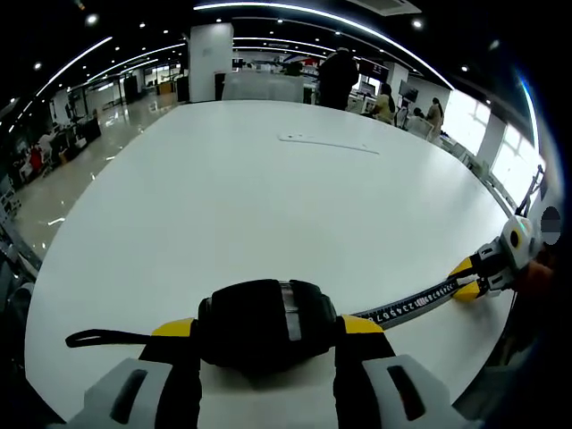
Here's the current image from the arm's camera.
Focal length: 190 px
Measured point to point, the tape measure case at (265, 323) and the spot at (242, 256) are 5.0 in apart.
The camera's distance to the tape measure case at (265, 323) comes out to 2.9 in.
Of the pair the spot at (423, 233) and the spot at (412, 303), the one farther out is the spot at (423, 233).
From the spot at (365, 262) to the spot at (412, 303) it is 3.1 in.
The offset in depth of the spot at (422, 200) relative to the spot at (365, 262) is 4.8 in.
The spot at (242, 256) is at a depth of 7.7 in.
